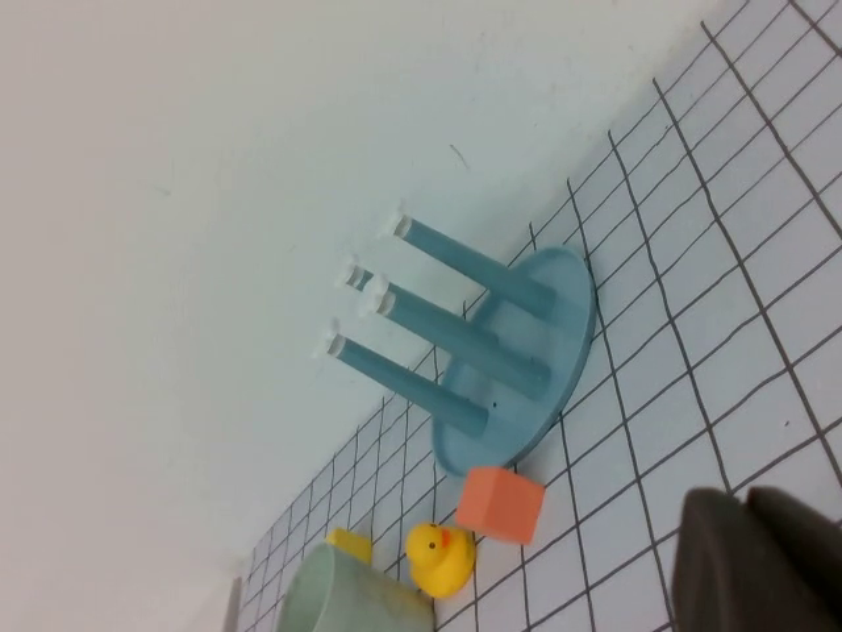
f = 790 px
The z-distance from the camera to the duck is 45 cm.
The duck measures 4 cm across.
